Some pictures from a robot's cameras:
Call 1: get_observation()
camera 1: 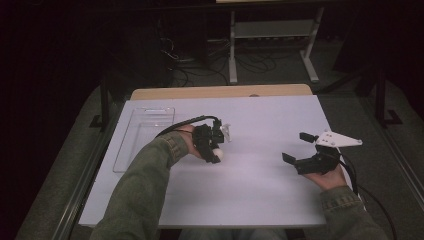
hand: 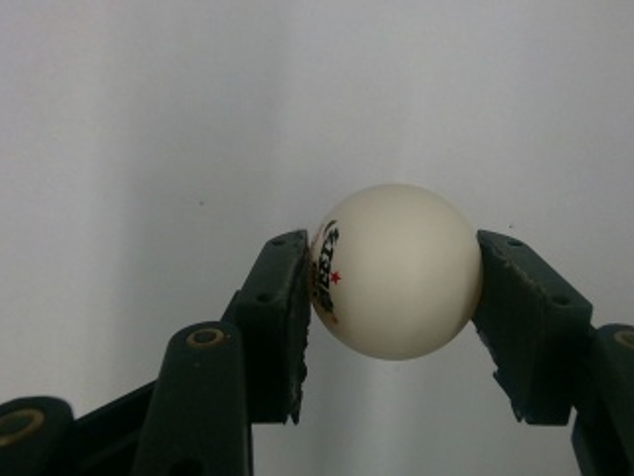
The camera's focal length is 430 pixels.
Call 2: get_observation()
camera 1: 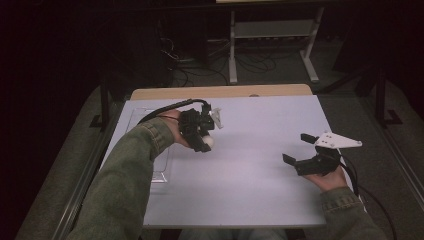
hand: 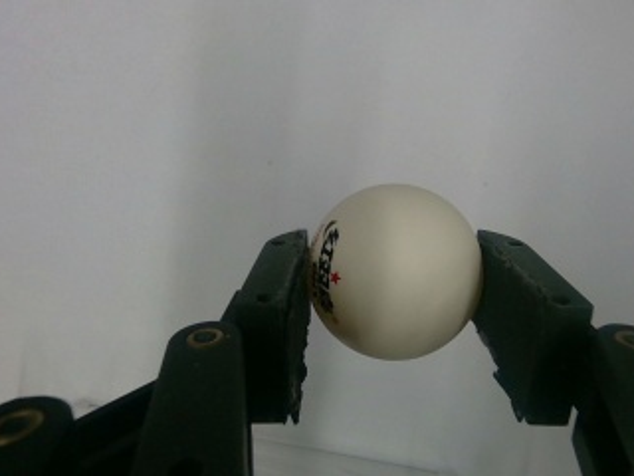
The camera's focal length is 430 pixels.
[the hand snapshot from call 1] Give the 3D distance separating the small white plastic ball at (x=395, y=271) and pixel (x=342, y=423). 129 mm
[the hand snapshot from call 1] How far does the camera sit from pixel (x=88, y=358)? 197 mm
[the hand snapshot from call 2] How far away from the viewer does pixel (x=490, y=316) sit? 79 mm
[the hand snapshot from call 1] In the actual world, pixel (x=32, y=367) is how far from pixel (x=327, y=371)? 133 mm
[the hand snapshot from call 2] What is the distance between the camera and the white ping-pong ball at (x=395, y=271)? 75 mm
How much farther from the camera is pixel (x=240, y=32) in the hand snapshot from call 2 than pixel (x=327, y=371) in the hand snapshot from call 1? 87 mm
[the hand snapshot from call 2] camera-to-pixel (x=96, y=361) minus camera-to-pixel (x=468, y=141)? 61 mm
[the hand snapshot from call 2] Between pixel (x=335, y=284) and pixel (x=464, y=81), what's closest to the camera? pixel (x=335, y=284)
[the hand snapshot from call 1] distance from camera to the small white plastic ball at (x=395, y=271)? 73 mm
